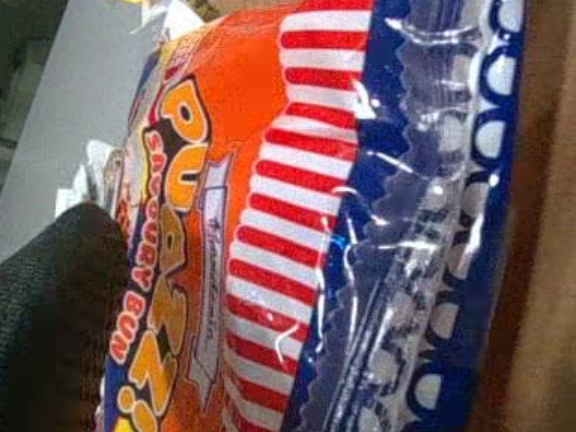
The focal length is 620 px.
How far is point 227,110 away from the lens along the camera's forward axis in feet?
0.33

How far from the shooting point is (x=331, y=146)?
0.07 m

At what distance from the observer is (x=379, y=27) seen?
0.243 ft

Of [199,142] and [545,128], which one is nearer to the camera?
[545,128]

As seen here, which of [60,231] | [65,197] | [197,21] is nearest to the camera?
[60,231]

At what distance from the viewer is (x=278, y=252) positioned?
0.08 meters

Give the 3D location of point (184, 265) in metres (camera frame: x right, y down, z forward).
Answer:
(-0.018, 0.008, 0.104)

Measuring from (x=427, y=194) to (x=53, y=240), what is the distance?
5.6cm

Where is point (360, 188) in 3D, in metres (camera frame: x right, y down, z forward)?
(0.008, -0.003, 0.071)

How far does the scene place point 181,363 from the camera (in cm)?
10.2

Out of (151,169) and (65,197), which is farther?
(65,197)

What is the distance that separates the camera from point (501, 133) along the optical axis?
0.07m

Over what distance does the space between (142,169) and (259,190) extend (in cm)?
5.4

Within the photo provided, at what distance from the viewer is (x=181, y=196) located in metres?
0.11

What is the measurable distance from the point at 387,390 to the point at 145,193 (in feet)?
0.25

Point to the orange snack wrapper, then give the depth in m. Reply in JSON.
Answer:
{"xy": [263, 262], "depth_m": 0.080}

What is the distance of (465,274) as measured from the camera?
0.07 m
